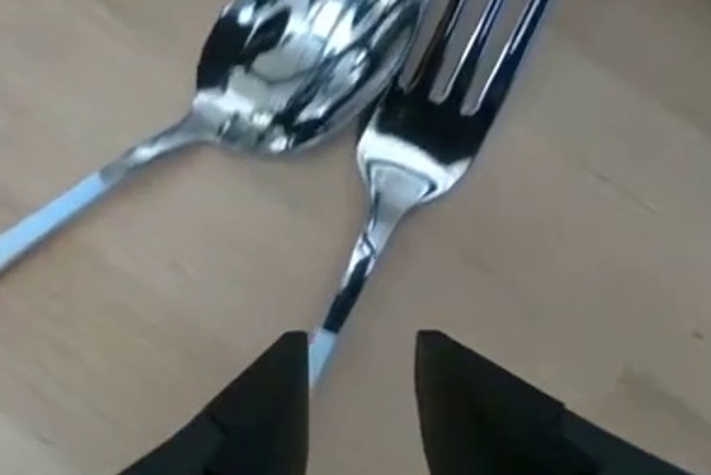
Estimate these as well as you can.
[request] If this photo is mirrored horizontally, which side of the spoon at (x=287, y=45) will the fork at (x=438, y=94) be on, left or right?
[reply] left
[request] Which way could the spoon at (x=287, y=45) slide in the image and risk hitting the fork at (x=438, y=94), right or left?
[reply] right
